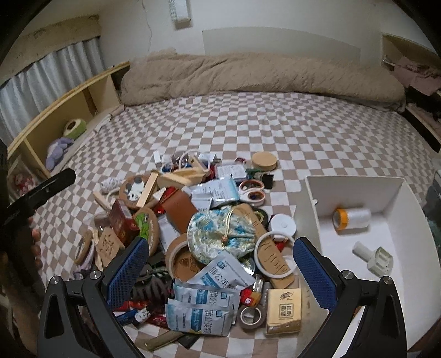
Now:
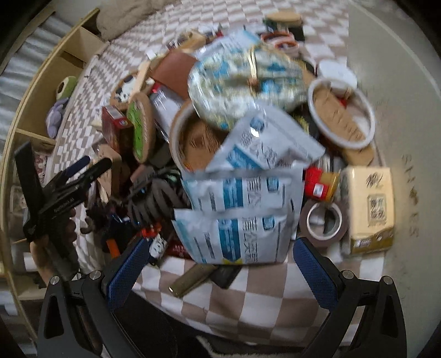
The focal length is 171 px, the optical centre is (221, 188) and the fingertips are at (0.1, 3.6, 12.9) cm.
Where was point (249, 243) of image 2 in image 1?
[207, 322]
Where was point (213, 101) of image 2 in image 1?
[200, 246]
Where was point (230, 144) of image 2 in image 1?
[204, 271]
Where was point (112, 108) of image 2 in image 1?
[123, 204]
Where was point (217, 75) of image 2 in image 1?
[205, 229]
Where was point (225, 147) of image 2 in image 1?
[201, 272]
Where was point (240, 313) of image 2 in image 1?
out of view
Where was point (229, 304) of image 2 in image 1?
out of view
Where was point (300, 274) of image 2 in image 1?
[236, 344]
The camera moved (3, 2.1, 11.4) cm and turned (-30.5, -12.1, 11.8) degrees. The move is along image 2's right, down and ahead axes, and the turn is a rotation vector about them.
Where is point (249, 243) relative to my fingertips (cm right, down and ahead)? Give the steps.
In image 1: (207, 322)
Lens distortion: too large to triangulate
Depth ≈ 12.1 cm
Right of the camera ≈ 2.1 cm
Down from the camera ≈ 4.1 cm
Offset = (right, down, depth) - fingertips = (2.1, 4.1, 12.1) - (0.1, 3.6, 12.9) = (2.0, 0.5, -0.8) cm
Between the fingers? yes
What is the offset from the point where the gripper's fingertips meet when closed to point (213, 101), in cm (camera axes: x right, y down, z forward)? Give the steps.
In image 1: (200, 246)
Lens distortion: too large to triangulate
Depth ≈ 11.8 cm
Right of the camera ≈ -0.7 cm
Down from the camera ≈ -6.6 cm
Offset = (right, down, depth) - fingertips = (-0.7, -6.6, 11.8) - (0.1, 3.6, 12.9) = (-0.8, -10.2, -1.1) cm
Between the fingers? no
